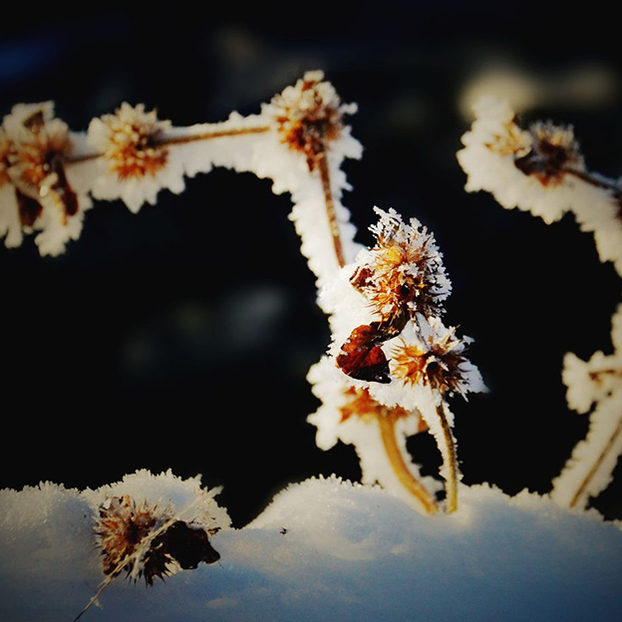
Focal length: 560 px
Q: For this image, determine the depth of the thin twig at [613, 437]. (in centimetres) Round it. Tell me briefly.
A: The depth of the thin twig at [613, 437] is 11 centimetres.
Q: Which sits in front relative to the camera, the dried seed head at [148, 540] or the surface at [534, 235]? Use a full sentence.
A: Of the surface at [534, 235] and the dried seed head at [148, 540], the one nearer the lens is the dried seed head at [148, 540].
Q: What's the camera depth reading for the surface at [146, 341]? (in centimetres) Round it. Use a full sentence.
A: In this image, the depth of the surface at [146, 341] is roughly 11 centimetres.
